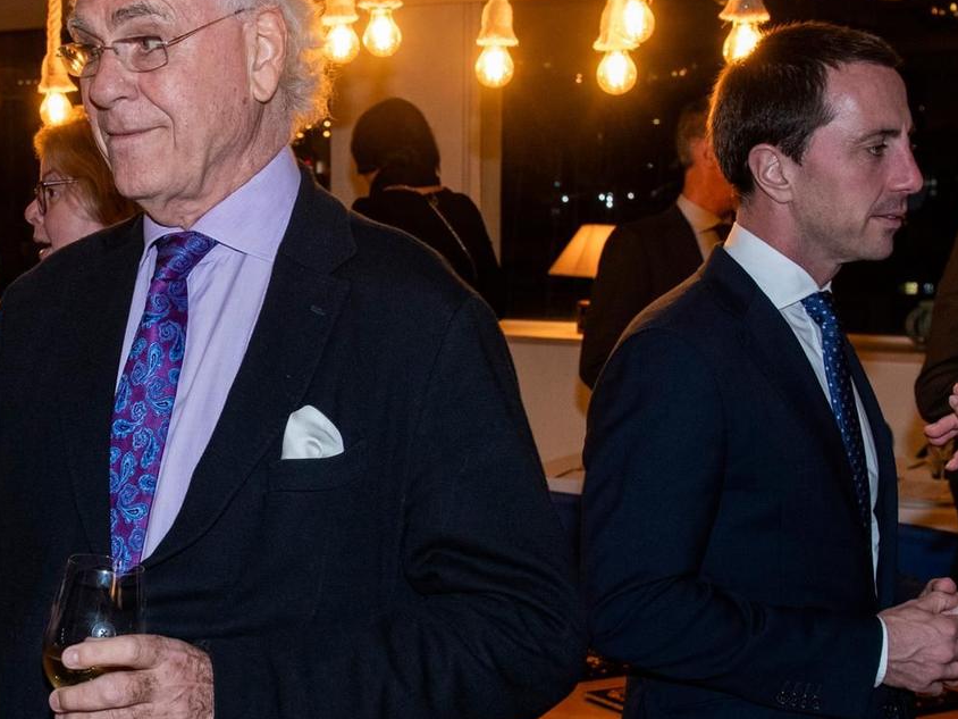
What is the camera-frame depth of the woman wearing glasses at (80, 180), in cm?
353.7
